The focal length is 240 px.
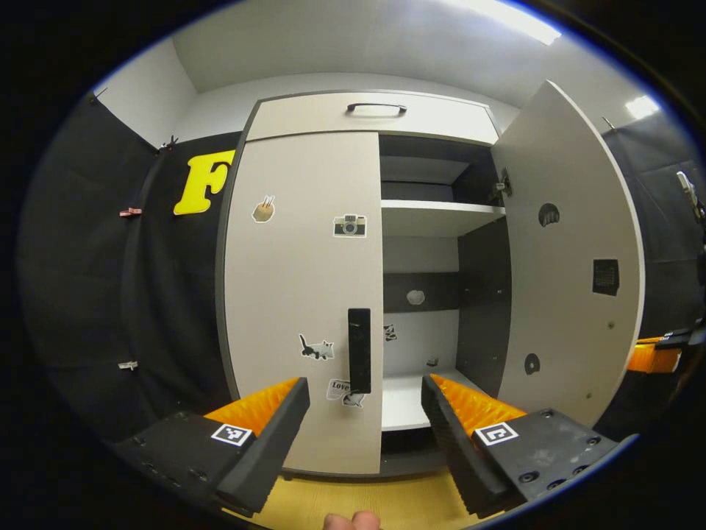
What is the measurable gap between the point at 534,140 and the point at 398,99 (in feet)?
0.980

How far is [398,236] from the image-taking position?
64.8 cm

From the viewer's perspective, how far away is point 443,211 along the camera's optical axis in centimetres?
40.4

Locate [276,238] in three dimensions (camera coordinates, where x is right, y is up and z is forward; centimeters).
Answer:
(-12.0, 4.8, 35.1)

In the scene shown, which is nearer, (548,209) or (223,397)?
(548,209)

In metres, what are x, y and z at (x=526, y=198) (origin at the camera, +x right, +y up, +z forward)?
(0.270, 0.121, 0.283)

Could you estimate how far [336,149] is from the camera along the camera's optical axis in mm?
365

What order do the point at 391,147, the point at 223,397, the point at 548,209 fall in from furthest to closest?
the point at 223,397
the point at 391,147
the point at 548,209

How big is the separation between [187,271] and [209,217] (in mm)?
239

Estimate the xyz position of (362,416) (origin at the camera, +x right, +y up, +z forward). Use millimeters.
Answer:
(14, -295, 327)

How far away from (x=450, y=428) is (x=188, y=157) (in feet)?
3.987

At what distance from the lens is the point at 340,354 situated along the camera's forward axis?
33.4 cm

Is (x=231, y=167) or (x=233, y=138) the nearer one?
(x=231, y=167)

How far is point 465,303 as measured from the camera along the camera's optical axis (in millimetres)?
586

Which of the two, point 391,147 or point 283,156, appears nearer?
point 283,156

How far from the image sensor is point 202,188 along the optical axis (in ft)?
2.446

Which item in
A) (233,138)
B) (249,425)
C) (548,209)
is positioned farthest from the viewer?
(233,138)

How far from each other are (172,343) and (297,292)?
2.574ft

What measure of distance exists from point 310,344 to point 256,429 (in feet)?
0.879

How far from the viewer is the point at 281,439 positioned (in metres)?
0.080

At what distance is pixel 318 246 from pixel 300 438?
41.0cm

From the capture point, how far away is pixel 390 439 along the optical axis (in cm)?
34.8

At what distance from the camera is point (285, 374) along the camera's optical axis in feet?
1.094
